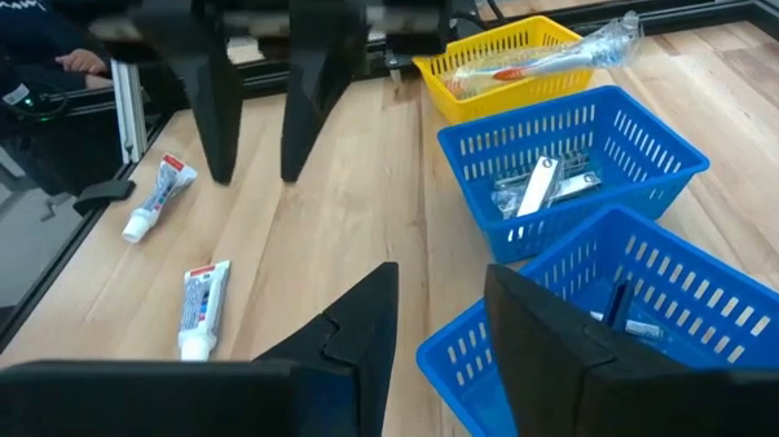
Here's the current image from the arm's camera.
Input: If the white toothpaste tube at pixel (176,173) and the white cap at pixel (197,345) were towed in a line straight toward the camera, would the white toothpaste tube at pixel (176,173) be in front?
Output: No
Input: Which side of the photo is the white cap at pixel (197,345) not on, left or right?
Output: Right
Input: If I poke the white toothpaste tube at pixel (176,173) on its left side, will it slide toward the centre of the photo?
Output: Yes
